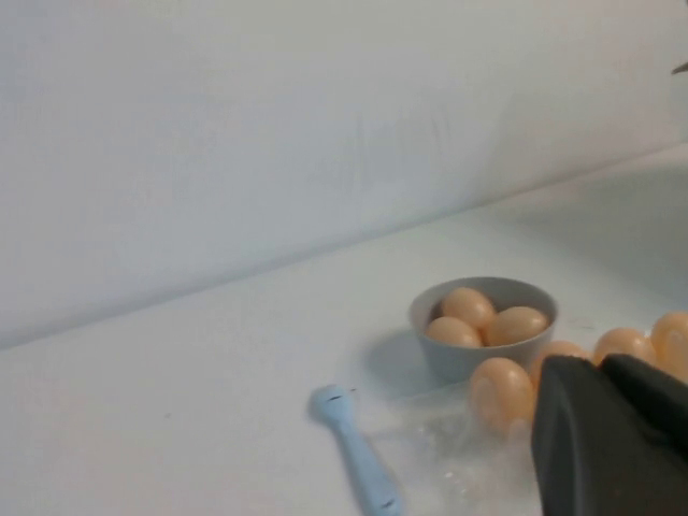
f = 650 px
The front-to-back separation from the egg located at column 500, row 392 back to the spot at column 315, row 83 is 32.7 cm.
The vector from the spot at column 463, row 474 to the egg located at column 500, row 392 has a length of 6.4 cm.
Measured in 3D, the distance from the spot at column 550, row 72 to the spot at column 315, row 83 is 35.3 cm.
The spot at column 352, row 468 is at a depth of 47.0 cm.
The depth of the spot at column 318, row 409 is 53.4 cm.
